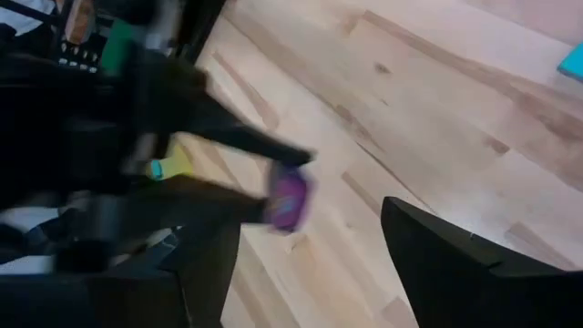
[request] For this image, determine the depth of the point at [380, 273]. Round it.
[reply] 32 centimeters.
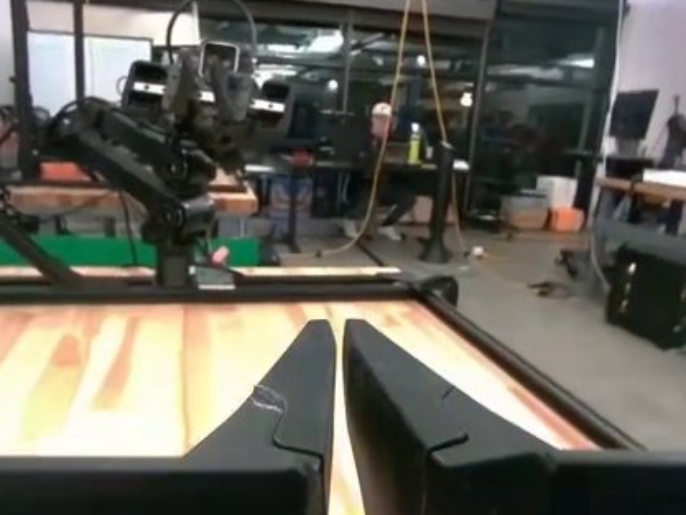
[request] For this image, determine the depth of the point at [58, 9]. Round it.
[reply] 429 centimeters.
